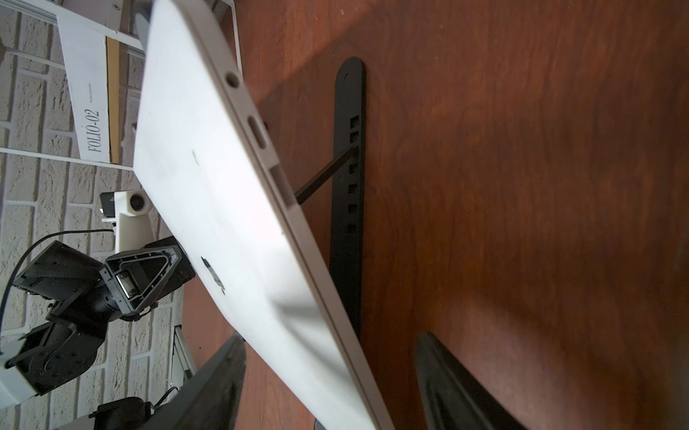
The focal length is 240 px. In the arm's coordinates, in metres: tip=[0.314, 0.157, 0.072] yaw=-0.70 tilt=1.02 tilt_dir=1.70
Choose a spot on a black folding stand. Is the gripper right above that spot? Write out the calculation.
Black folding stand: pixel (348, 187)
Spot straight below the gripper: (420, 320)
Offset right in the picture ≈ -0.053 m
Offset up in the picture ≈ 0.081 m
Picture right, in the arm's axes = (cos(yaw), sin(yaw)) = (cos(-0.70), sin(-0.70)) = (0.765, -0.644)
Picture up, in the arm's axes = (-sin(yaw), cos(yaw)) = (0.644, 0.765)
Move = offset right · picture right + offset up · picture up = -0.053 · (0.765, -0.644) + 0.081 · (0.644, 0.765) = (0.012, 0.096) m
Target = tip + move = (0.314, 0.157) + (0.012, 0.096) = (0.326, 0.253) m
Distance to move = √(0.012² + 0.096²) = 0.097 m
Lined up (within 0.02 m)? 0.097 ≥ 0.02, so no
